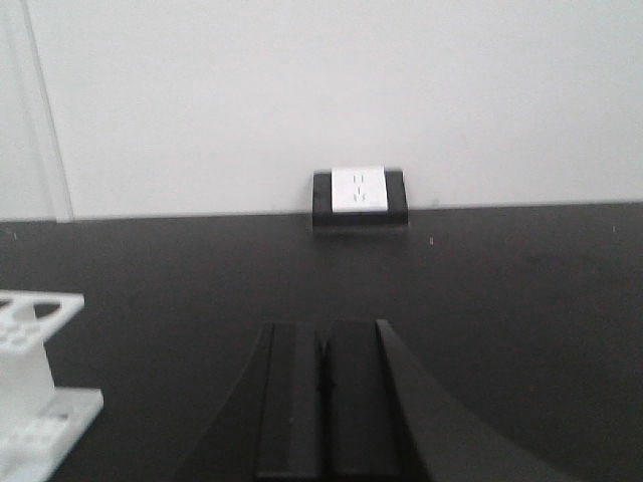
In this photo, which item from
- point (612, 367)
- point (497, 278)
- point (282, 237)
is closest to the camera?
point (612, 367)

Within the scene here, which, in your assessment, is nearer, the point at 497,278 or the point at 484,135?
the point at 497,278

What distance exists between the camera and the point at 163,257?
0.664 metres

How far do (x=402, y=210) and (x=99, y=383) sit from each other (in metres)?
0.475

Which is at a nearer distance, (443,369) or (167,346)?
(443,369)

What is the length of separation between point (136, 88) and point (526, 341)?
660 millimetres

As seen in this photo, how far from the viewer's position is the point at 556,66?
0.757 meters

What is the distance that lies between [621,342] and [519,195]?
0.432 metres

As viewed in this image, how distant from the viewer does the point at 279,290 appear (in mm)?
554

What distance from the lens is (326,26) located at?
74.4 centimetres

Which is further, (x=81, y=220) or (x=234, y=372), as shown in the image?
(x=81, y=220)

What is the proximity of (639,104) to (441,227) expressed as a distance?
0.379m

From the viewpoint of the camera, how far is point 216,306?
0.528 metres

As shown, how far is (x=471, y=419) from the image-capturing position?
79 mm

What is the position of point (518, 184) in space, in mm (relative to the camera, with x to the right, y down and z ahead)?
(329, -65, 822)

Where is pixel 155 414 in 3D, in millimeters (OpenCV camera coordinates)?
(-124, 144, 376)

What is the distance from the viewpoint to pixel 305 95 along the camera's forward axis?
77.8 centimetres

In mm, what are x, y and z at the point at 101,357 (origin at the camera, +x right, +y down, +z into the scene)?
(-195, 121, 449)

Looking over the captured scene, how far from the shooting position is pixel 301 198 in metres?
0.837

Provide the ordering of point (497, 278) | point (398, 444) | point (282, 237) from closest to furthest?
point (398, 444) → point (497, 278) → point (282, 237)

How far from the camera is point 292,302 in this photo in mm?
528

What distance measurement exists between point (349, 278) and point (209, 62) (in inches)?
16.42

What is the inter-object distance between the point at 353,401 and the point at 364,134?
2.404 ft
